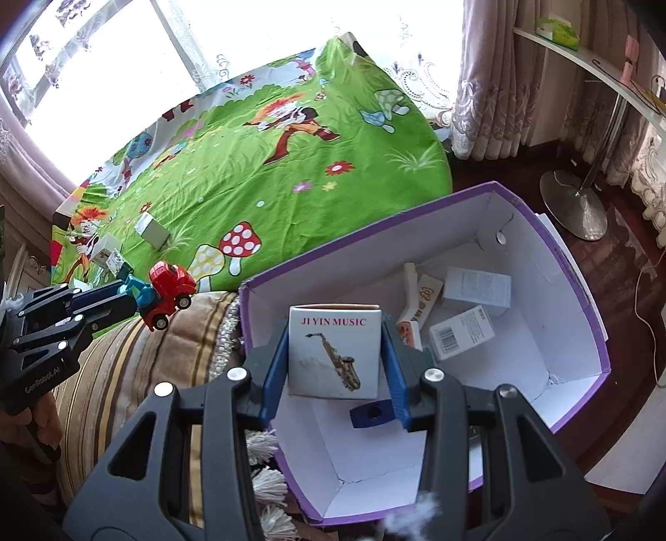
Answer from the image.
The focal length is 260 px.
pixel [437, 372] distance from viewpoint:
3 in
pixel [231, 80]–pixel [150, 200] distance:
16 in
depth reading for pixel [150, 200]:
16 in
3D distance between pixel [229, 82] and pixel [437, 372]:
31 in
